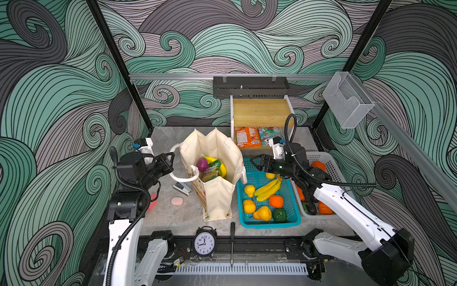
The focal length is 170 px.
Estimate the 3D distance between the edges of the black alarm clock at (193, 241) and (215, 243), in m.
0.096
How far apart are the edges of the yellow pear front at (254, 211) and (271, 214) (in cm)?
8.2
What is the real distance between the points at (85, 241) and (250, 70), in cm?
109.3
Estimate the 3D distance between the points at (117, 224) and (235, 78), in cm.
83.1
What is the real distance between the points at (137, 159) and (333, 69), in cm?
107.1
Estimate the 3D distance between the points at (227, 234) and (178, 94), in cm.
83.5
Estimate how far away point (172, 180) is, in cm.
61.2
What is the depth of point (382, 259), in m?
0.386
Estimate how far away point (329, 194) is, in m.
0.488
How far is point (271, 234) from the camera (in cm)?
79.3
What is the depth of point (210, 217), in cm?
83.1
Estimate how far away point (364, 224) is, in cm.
42.3
